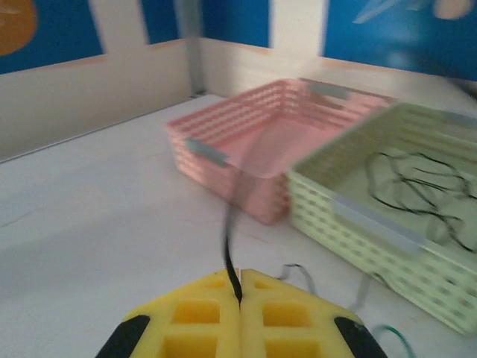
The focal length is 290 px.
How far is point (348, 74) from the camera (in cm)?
51.4
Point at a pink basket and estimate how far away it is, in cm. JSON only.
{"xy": [244, 139], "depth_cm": 54.5}
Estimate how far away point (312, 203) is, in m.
0.30
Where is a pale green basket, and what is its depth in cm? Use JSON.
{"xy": [434, 275], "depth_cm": 23.2}
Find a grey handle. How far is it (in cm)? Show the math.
Location: (393, 233)
Edge pixels: (373, 233), (381, 216)
Apparent size = √((381 − 373)² + (233 − 216)²) = 19 px
True size ≈ 1.6 cm
Depth = focal length × true size / apparent size = 290 × 1.6 / 19 = 24.4 cm
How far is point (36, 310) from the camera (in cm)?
28.4
